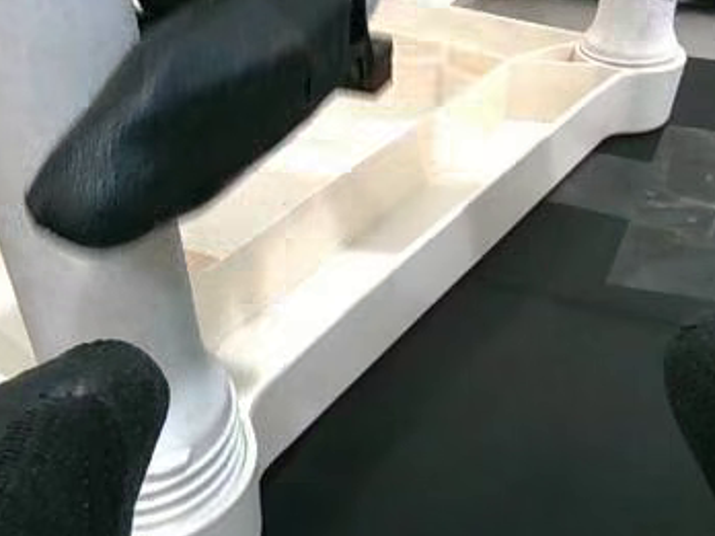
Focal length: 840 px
Quick one: depth of the spot at (169, 261)?
1) 7.4 inches 2) 13.5 inches
1)
Which is further into the scene, the spot at (477, 56) or the spot at (594, 434)?
1) the spot at (477, 56) 2) the spot at (594, 434)
1)
Identify the one closer to the camera: the spot at (693, 444) or the spot at (457, 296).
1) the spot at (457, 296) 2) the spot at (693, 444)
2)
From the camera's point of view, which is nearer: the spot at (87, 44) or the spot at (533, 380)?
1) the spot at (87, 44) 2) the spot at (533, 380)
1)
How much is the distance from the spot at (169, 261) to the spot at (87, 44)?
1) 0.8 inches 2) 3.6 inches 3) 2.2 inches 4) 1.4 inches
3)
